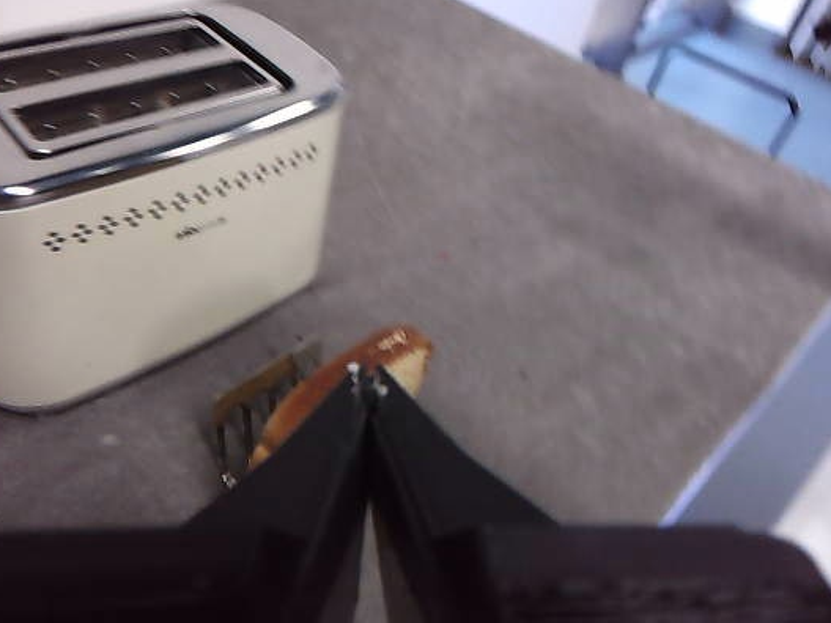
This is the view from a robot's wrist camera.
Distance between end-effector fingertips and the toaster at pixel (112,186)?
a: 4.8 inches b: 3.2 inches c: 10.5 inches d: 7.1 inches
Answer: c
